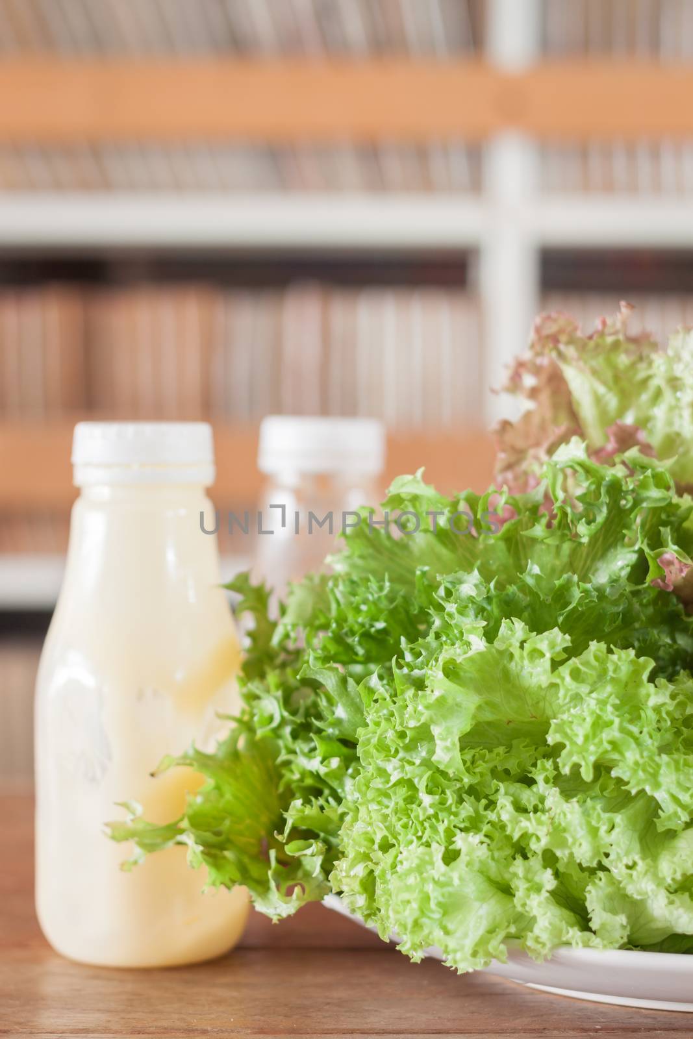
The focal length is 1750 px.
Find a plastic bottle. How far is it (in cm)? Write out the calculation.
Pixel: (131, 697)
Edges: (119, 963), (143, 423)
Apparent size = √((143 − 119)² + (963 − 423)²) = 541 px
Real size ≈ 15.4 cm
Depth = focal length × real size / apparent size = 1750 × 15.4 / 541 = 49.8 cm
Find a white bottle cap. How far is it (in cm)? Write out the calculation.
Pixel: (142, 452)
Edges: (72, 452), (213, 453)
Apparent size = √((213 − 72)² + (453 − 452)²) = 141 px
Real size ≈ 4.0 cm
Depth = focal length × real size / apparent size = 1750 × 4.0 / 141 = 49.6 cm
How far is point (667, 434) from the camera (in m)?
0.520
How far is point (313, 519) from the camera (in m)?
0.622
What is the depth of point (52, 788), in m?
0.502
